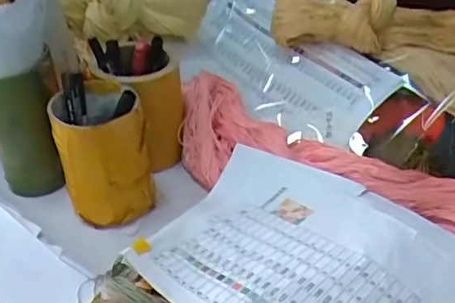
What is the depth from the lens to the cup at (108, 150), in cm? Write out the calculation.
Edge pixels: (80, 73), (115, 225)
Physical size parallel to the image plane ≈ 15.2 cm
Size in the image = √((115 - 80)² + (225 - 73)²) = 156 px
Focal length ≈ 520 px
Distance = focal length × physical size / size in the image = 520 × 15.2 / 156 = 50.7 cm
